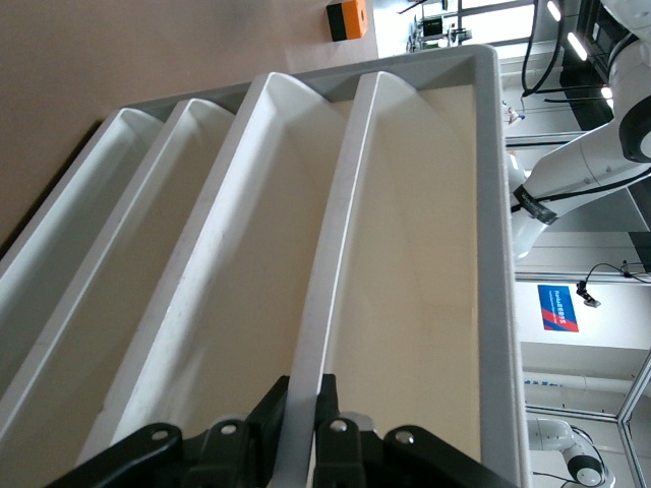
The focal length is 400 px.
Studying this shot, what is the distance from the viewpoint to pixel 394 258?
0.236 m

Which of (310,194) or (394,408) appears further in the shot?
(310,194)

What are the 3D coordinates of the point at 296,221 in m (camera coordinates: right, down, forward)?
(-0.021, -0.017, 0.252)

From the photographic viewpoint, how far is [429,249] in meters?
0.253

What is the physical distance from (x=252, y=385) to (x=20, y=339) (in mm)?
144

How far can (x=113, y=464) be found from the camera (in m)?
0.100

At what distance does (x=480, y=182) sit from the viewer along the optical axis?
0.169 meters

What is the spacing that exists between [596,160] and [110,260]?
69.6 cm

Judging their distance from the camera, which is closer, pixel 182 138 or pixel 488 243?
pixel 488 243

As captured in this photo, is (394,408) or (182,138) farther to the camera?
(182,138)

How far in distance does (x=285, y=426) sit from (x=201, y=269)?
8.7 centimetres

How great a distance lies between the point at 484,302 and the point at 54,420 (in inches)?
7.75

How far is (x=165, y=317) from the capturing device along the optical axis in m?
0.166

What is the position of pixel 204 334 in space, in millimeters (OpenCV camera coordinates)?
(-59, 41, 186)

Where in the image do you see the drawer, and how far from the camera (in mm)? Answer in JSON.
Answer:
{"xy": [408, 243], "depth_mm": 253}

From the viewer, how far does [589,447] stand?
1.312 metres

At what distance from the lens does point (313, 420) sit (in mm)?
130

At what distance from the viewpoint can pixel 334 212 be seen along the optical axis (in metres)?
0.182
